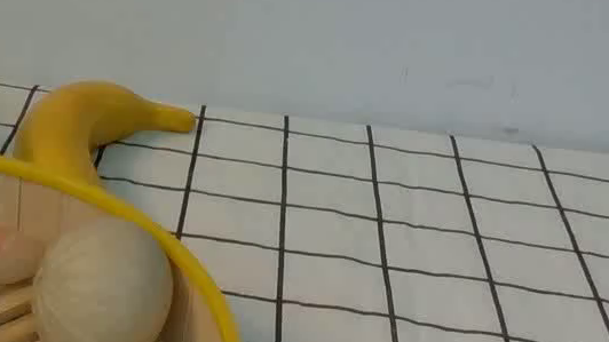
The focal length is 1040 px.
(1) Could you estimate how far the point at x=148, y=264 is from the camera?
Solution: Approximately 33.8 cm.
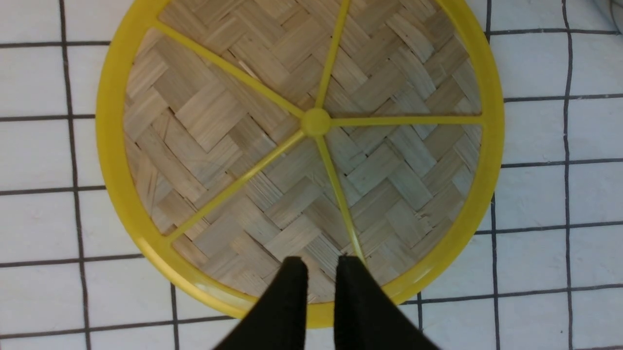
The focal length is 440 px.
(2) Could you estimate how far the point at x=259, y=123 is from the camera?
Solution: Approximately 21.3 cm.
